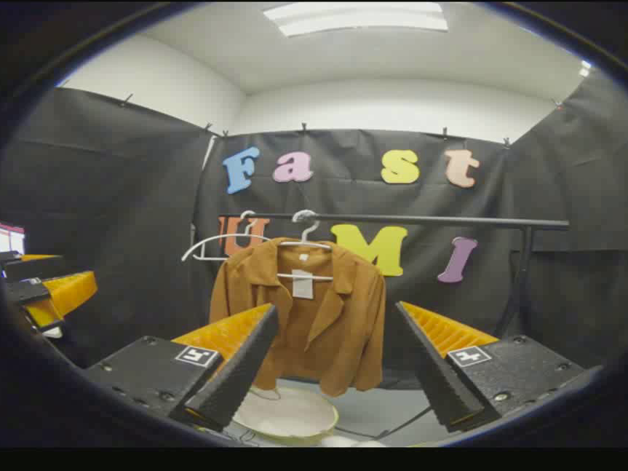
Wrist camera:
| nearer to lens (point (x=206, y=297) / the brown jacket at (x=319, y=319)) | brown jacket at (x=319, y=319) |
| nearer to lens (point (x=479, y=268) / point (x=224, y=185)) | point (x=479, y=268) |
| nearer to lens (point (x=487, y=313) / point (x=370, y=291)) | point (x=370, y=291) |
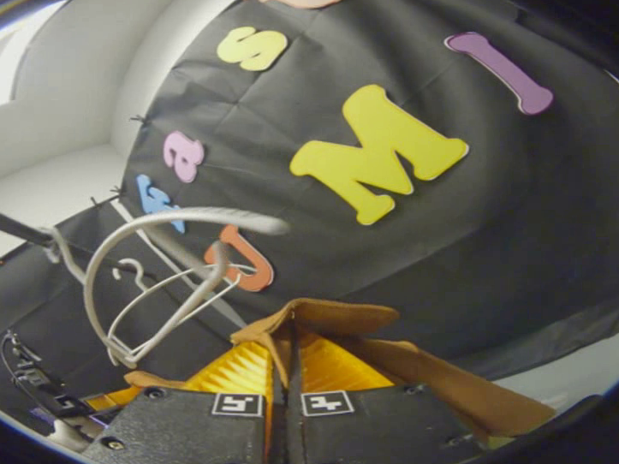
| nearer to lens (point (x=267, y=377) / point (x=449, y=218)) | point (x=267, y=377) |
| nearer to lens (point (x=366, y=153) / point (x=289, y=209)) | point (x=366, y=153) |
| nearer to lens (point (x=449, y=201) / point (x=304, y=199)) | point (x=449, y=201) |
